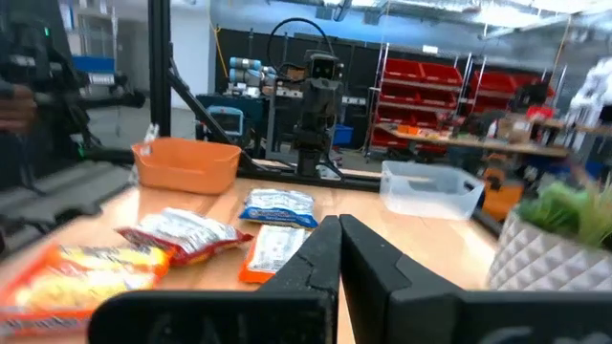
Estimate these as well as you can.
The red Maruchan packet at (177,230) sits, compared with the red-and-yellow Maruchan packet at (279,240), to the left in the photo.
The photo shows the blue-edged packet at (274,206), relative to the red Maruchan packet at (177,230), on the right.
